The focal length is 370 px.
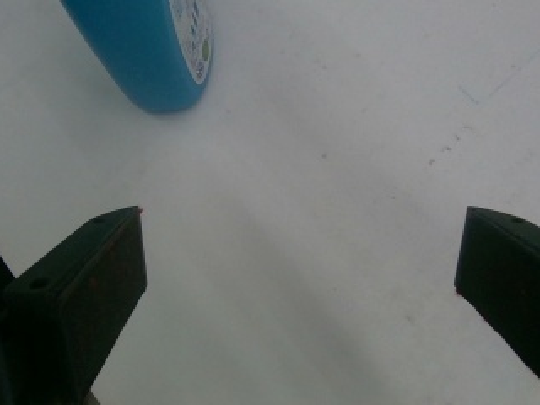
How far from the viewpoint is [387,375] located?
21.5 centimetres

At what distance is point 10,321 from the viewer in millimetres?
60

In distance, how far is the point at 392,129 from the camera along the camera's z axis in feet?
0.803

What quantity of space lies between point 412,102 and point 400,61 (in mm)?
31

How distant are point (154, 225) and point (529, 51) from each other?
0.279 m

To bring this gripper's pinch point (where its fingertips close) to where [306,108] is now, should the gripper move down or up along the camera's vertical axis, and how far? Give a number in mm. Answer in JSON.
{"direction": "up", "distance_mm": 71}

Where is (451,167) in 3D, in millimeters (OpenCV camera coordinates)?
(117, -22, 236)

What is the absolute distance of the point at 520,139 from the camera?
0.777 ft

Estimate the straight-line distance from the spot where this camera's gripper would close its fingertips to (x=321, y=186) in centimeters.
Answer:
13.1

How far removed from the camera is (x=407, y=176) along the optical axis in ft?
0.780

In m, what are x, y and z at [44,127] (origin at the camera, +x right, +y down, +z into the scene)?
(-0.161, -0.054, 0.260)

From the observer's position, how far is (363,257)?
22.9 centimetres

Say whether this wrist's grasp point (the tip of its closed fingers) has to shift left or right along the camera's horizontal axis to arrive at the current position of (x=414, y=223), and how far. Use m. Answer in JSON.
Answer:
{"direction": "right", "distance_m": 0.083}

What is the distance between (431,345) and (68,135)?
275mm

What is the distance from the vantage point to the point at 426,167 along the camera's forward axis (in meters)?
0.238

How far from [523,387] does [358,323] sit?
97 millimetres

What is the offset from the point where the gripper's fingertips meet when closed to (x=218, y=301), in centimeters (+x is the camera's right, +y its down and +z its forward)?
(-4.0, 5.6, 11.8)

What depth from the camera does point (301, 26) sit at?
0.866ft

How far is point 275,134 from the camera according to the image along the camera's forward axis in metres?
0.250

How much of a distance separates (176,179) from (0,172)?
5.03 inches

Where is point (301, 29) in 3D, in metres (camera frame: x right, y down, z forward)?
(0.022, -0.125, 0.264)
